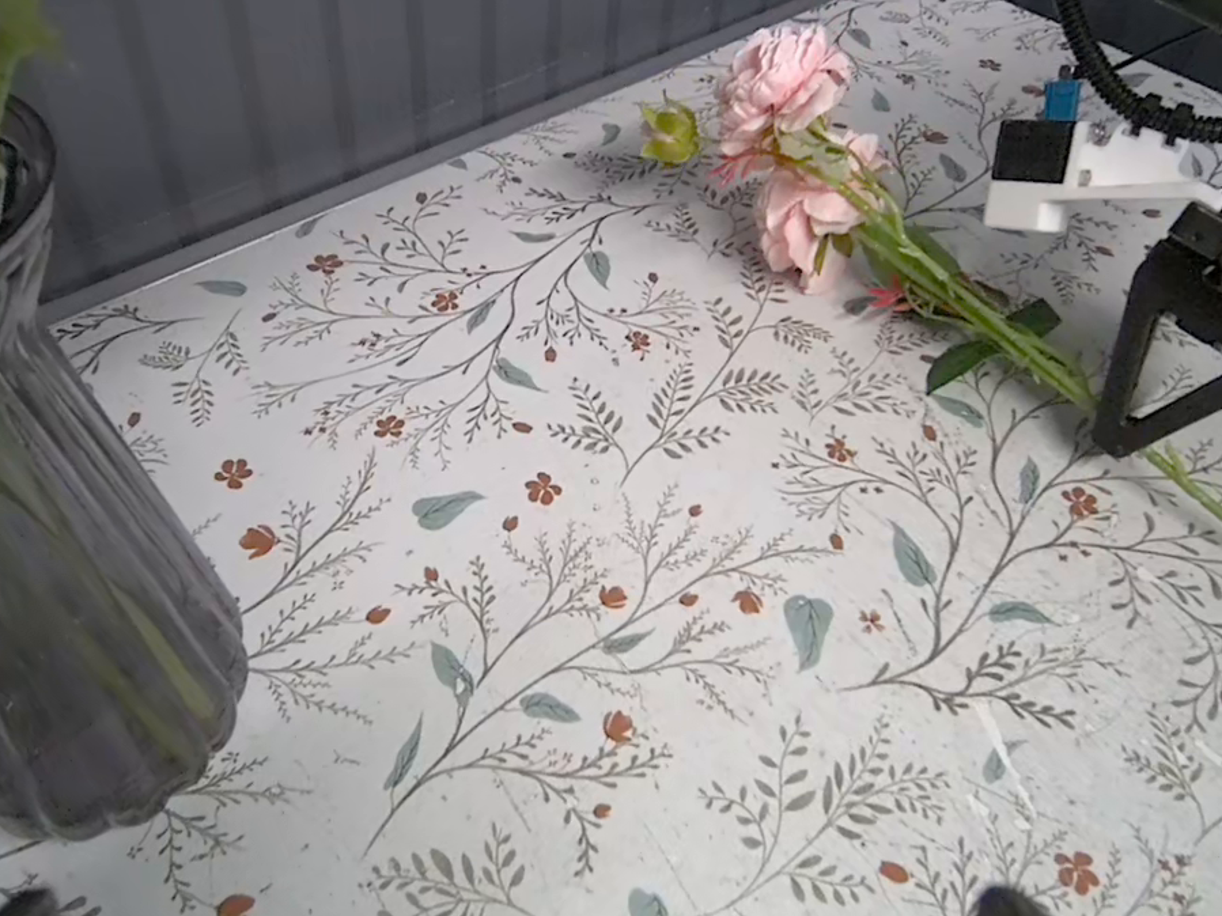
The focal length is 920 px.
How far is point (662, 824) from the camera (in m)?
0.321
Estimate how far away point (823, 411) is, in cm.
45.0
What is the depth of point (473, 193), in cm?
56.9
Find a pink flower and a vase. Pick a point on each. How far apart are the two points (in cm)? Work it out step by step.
Pink flower: pixel (789, 72), depth ≈ 46.5 cm
Vase: pixel (118, 684), depth ≈ 25.8 cm
Offset across the image ≈ 34.4 cm
Depth offset = 46.5 - 25.8 = 20.7 cm
Distance = sqrt(offset across the image^2 + depth offset^2) = sqrt(34.4^2 + 20.7^2) = 40.1 cm
